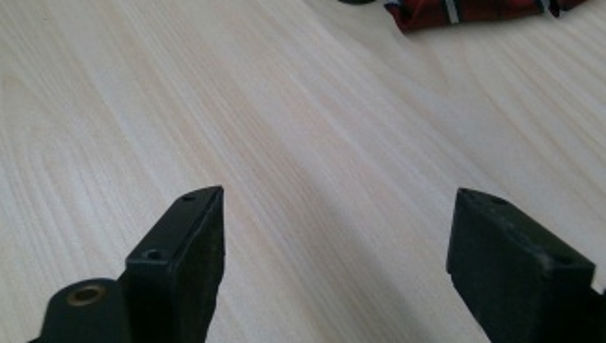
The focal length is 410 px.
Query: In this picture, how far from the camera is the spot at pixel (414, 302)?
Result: That's 0.157 metres.
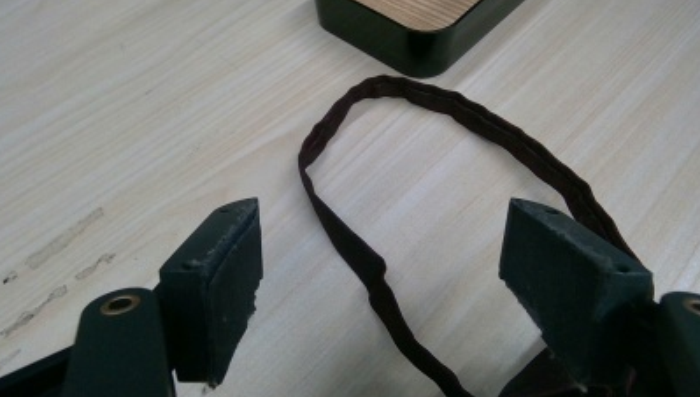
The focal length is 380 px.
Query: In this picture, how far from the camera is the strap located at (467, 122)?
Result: That's 0.191 metres.
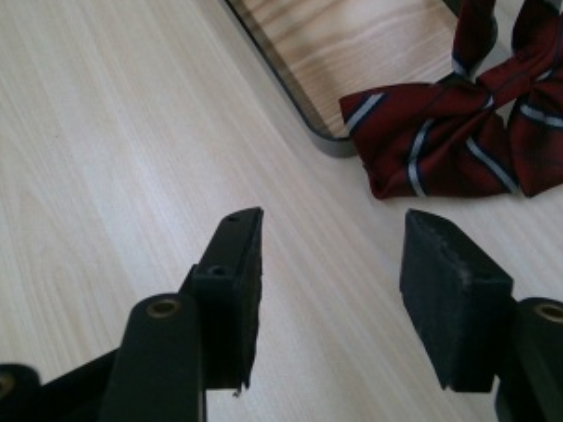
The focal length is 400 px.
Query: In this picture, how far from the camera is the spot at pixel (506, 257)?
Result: That's 0.192 metres.
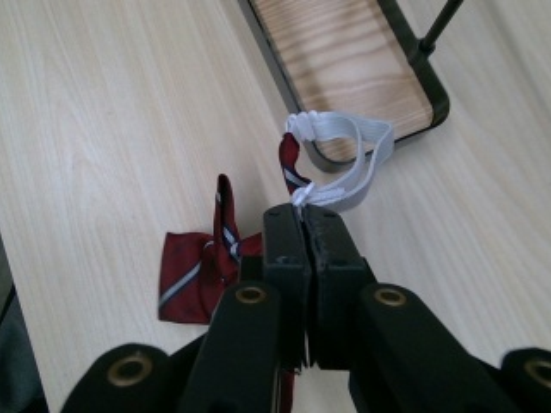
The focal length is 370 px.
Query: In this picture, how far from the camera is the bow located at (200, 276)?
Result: That's 0.249 metres.
